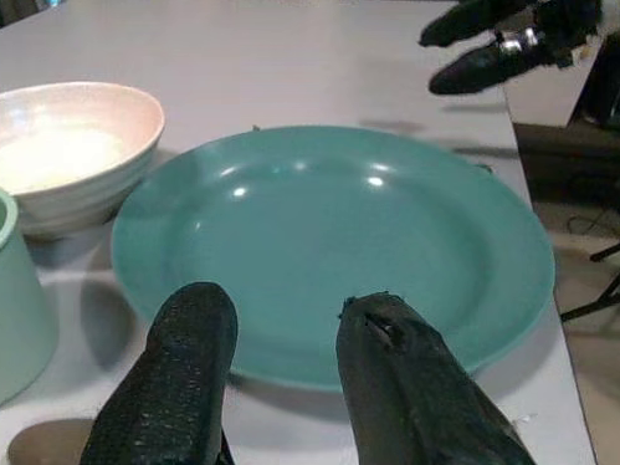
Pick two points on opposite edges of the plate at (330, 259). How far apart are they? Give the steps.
Real size ≈ 22.3 cm
Opposite edges: (113, 259), (552, 259)
Apparent size = 552 − 113 = 439 px
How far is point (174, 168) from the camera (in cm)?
33.4
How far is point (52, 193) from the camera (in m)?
0.264
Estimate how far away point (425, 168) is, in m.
0.330
